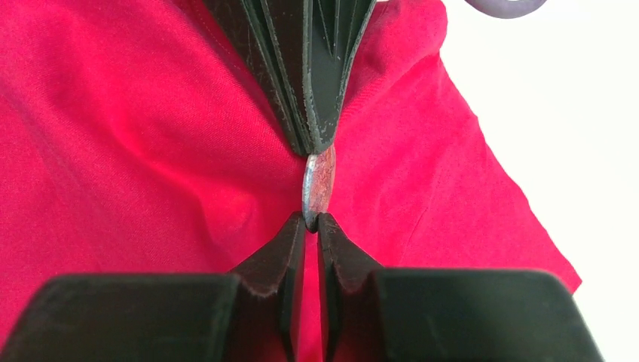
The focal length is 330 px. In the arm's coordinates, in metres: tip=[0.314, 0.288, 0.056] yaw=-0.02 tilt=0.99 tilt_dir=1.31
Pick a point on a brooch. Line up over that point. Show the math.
Brooch: pixel (318, 188)
Going straight down, the gripper lands at: (285, 217)
Error right in the picture ~ -0.001 m
Error up in the picture ~ 0.013 m
Picture right, in the arm's axes = (cos(yaw), sin(yaw)) = (cos(-0.02), sin(-0.02)) = (1.000, -0.020)
Picture up, in the arm's axes = (-sin(yaw), cos(yaw)) = (0.020, 1.000)
Move = error right * picture right + error up * picture up = -0.001 * (1.000, -0.020) + 0.013 * (0.020, 1.000) = (-0.001, 0.013) m
Target = tip + move = (0.314, 0.288) + (-0.001, 0.013) = (0.313, 0.301) m
Distance to move = sqrt((-0.001)**2 + 0.013**2) = 0.013 m
Lined up to begin with (within 0.02 m)? 0.013 < 0.02, so yes
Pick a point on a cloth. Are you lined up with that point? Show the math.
Cloth: pixel (151, 151)
Going straight down, the gripper lands at: (285, 217)
Error right in the picture ~ -0.071 m
Error up in the picture ~ 0.033 m
Picture right, in the arm's axes = (cos(yaw), sin(yaw)) = (cos(-0.02), sin(-0.02)) = (1.000, -0.020)
Picture up, in the arm's axes = (-sin(yaw), cos(yaw)) = (0.020, 1.000)
Move = error right * picture right + error up * picture up = -0.071 * (1.000, -0.020) + 0.033 * (0.020, 1.000) = (-0.070, 0.034) m
Target = tip + move = (0.314, 0.288) + (-0.070, 0.034) = (0.244, 0.322) m
Distance to move = sqrt((-0.070)**2 + 0.034**2) = 0.078 m
Lined up (within 0.02 m)? 0.078 >= 0.02, so no
